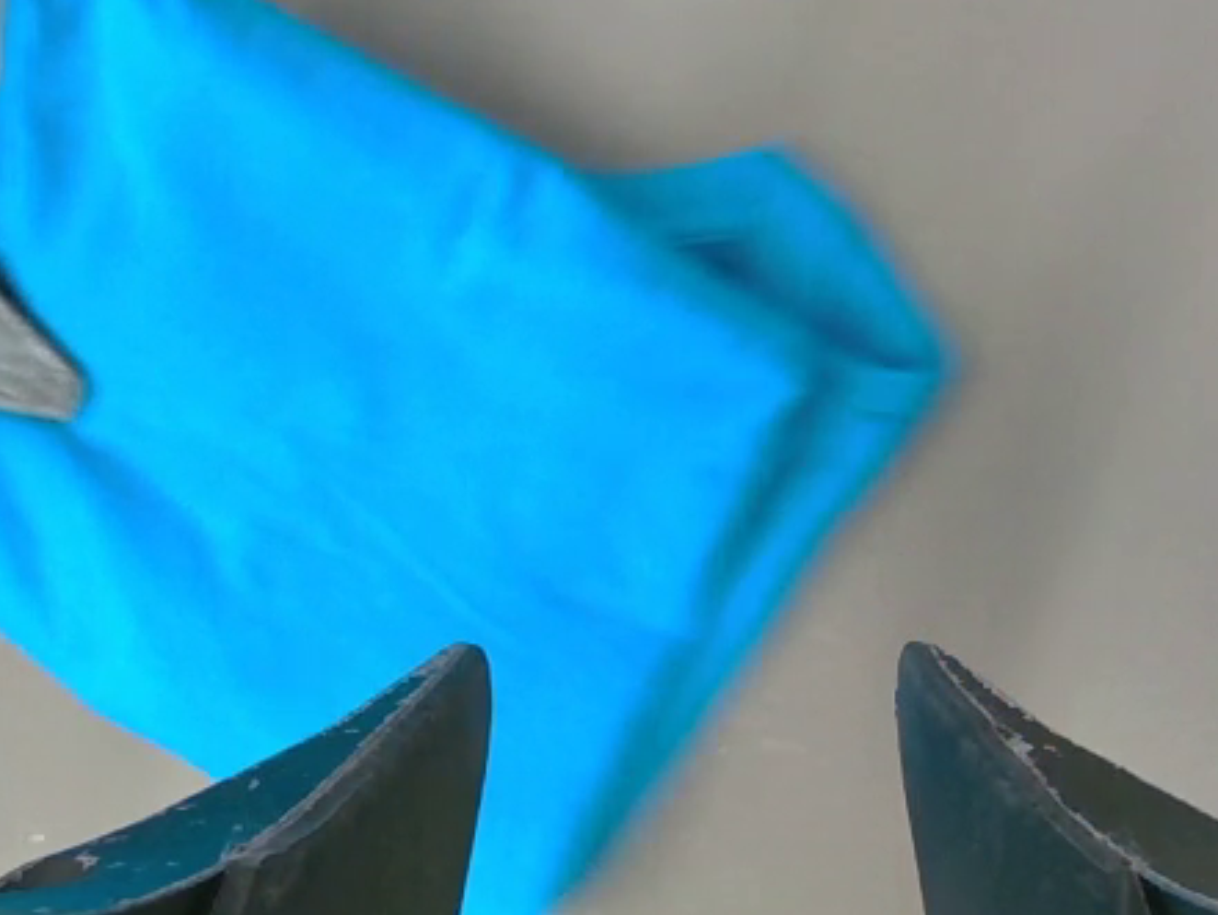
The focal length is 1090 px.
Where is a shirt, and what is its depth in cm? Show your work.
Location: (360, 374)
Endpoints: (137, 733), (498, 131)
Apparent span = sqrt((498 - 137)**2 + (733 - 131)**2) = 702 px
Physical span ~ 18.0 cm
Depth = focal length * physical span / apparent span = 1090 * 18.0 / 702 = 27.9 cm
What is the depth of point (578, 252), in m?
0.250
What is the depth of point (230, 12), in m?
0.243
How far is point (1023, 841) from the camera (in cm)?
9.2
